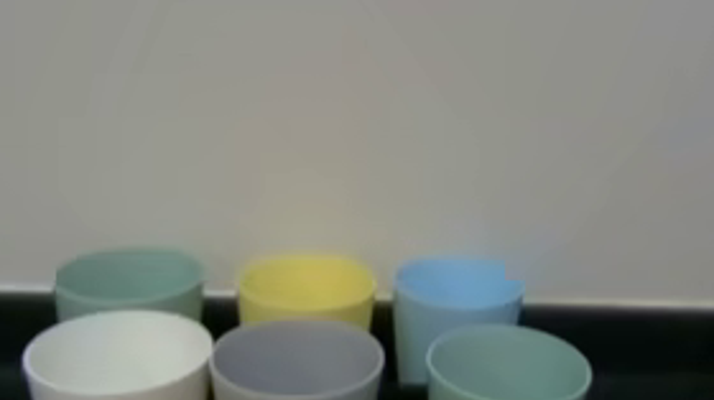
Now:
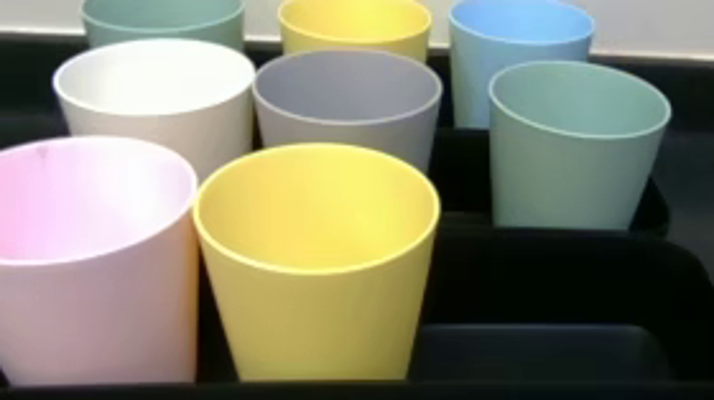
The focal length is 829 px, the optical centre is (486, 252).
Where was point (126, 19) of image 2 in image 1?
[94, 290]
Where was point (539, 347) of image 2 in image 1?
out of view
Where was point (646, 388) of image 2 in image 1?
out of view
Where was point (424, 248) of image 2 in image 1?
out of view
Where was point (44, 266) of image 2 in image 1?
out of view
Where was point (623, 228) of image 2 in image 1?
out of view
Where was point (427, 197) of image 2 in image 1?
out of view
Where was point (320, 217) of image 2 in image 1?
out of view
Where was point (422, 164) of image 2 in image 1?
out of view
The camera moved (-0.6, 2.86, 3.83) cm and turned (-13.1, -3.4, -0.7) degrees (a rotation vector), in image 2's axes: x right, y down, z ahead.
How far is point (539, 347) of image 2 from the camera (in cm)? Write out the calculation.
In image 1: out of view, so can't triangulate
Depth: about 33.9 cm
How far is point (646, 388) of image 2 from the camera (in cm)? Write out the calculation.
In image 1: out of view, so can't triangulate
Depth: about 26.7 cm
